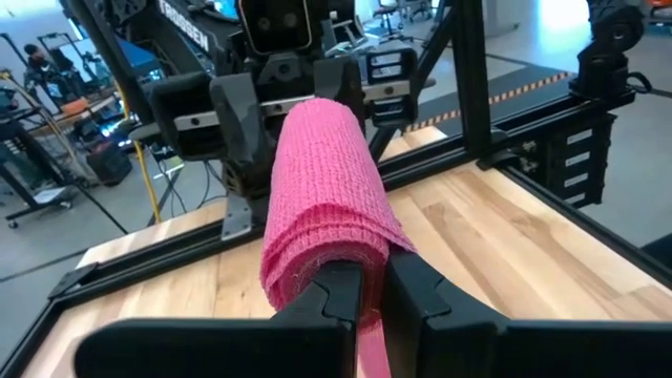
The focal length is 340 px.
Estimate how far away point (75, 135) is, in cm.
374.7
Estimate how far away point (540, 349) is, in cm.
3.5
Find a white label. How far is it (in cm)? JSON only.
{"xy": [181, 19], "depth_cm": 37.4}
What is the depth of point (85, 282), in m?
0.569
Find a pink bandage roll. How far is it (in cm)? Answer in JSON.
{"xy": [332, 224], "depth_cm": 8.7}
